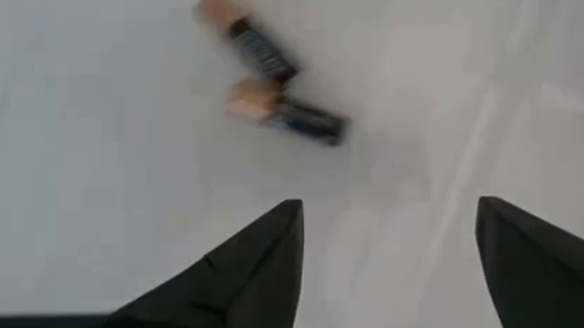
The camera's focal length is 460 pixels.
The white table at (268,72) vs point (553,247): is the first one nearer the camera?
no
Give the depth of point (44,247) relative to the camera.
211 millimeters
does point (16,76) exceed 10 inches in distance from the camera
no
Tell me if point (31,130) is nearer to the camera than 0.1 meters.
no
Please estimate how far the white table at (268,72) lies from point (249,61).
12 millimeters
